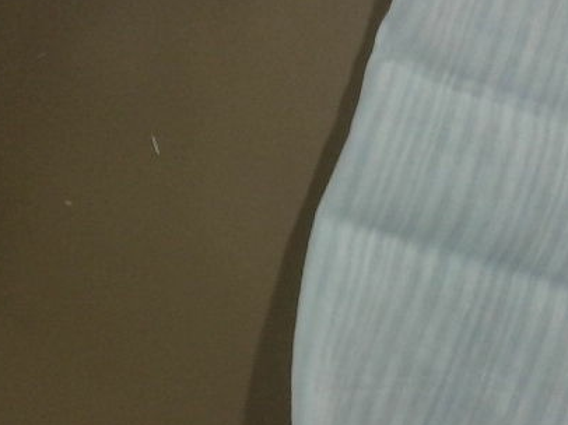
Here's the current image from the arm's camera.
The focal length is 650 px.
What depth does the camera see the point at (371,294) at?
6.4 inches

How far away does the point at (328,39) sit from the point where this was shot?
6.7 inches

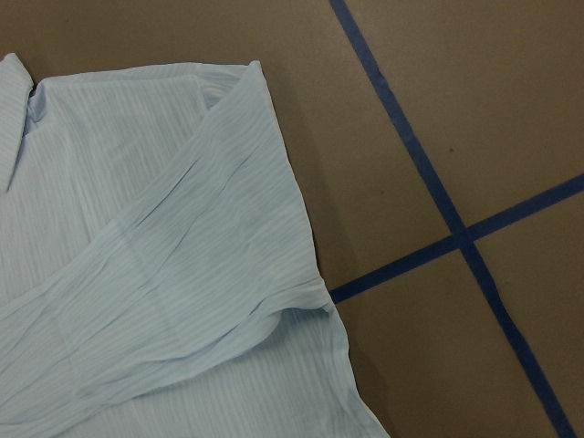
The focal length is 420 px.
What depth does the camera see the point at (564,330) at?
10.4 inches

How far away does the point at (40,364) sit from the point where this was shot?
13.6 inches

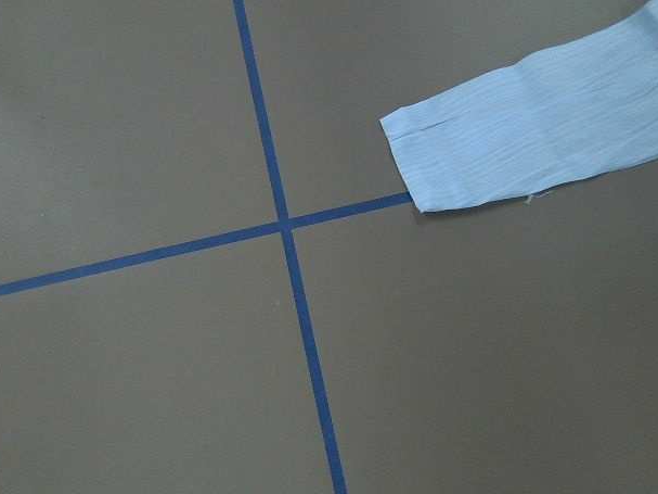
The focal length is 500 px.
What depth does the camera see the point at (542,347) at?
16.7 inches

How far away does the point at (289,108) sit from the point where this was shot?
19.0 inches

